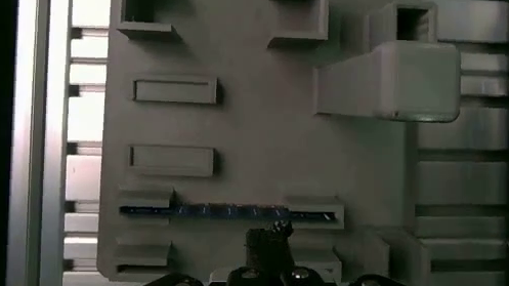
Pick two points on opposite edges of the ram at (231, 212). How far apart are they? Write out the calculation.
Real size: about 13.6 cm
Opposite edges: (119, 208), (335, 216)
Apparent size = sqrt((335 - 119)^2 + (216 - 208)^2) = 216 px
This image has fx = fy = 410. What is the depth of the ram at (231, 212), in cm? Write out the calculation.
Distance = focal length * real size / apparent size = 410 * 13.6 / 216 = 25.8 cm
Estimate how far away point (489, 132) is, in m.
0.295
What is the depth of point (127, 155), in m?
0.261
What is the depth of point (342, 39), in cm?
28.3
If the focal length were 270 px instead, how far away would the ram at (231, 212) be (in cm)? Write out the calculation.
Distance = focal length * real size / apparent size = 270 * 13.6 / 216 = 17.0 cm
